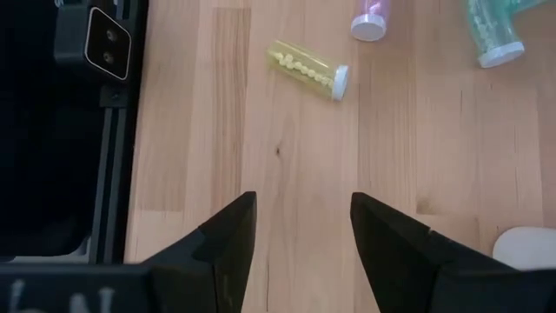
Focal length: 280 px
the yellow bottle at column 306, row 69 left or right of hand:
right
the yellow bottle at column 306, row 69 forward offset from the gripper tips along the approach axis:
149 mm
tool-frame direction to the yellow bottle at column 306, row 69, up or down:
up
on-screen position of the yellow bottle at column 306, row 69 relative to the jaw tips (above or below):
above
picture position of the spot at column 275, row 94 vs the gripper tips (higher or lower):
higher
